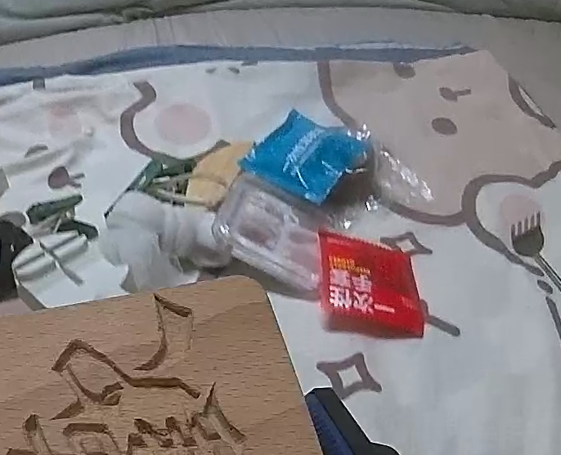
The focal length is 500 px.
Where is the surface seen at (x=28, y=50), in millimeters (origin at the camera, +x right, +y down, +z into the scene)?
(-327, -250, 593)

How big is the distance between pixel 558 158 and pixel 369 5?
0.449 meters

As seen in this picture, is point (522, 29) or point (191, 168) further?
point (522, 29)

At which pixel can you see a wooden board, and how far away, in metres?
[132, 441], 0.086 metres

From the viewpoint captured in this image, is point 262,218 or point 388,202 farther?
point 388,202

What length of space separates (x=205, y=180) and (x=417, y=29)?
19.16 inches

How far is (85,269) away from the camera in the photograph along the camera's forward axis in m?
0.248

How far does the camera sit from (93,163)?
0.364 m

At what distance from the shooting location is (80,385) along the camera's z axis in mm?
90

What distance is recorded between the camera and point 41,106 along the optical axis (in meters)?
0.389

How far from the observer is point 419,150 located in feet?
1.326

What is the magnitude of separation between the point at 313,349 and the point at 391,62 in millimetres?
345

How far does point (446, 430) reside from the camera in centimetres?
21.9

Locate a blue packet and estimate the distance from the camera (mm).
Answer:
[304, 155], 327 mm

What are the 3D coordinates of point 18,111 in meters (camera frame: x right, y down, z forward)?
(-0.221, -0.105, 0.386)

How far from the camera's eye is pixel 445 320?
0.894 feet

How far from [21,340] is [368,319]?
0.675 feet

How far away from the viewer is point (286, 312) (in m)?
0.270

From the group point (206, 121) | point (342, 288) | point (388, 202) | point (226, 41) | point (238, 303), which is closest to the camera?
point (238, 303)

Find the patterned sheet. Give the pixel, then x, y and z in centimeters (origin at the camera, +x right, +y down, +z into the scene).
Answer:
(500,351), at (12.6, 6.4, 25.6)

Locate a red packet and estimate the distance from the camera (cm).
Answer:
[369, 292], 26.7 cm
